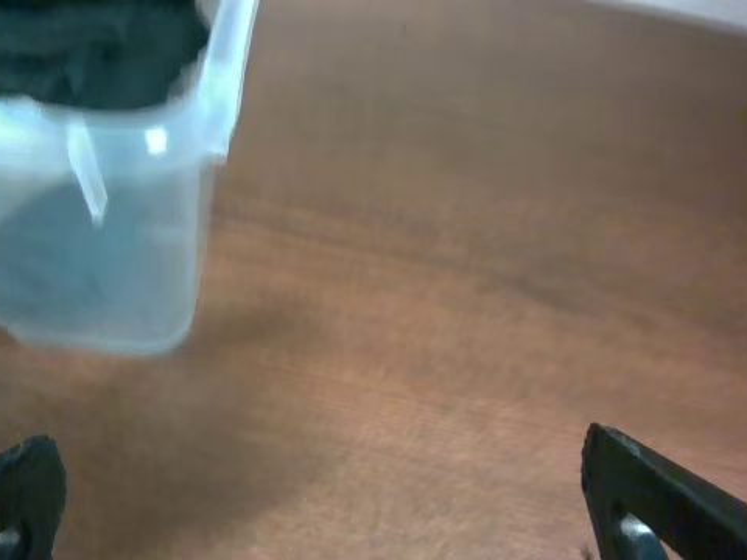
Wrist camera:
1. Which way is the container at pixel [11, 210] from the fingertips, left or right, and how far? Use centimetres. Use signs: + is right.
-8.1
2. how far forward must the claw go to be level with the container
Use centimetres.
6.3
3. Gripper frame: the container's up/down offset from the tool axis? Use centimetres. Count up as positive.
3.0
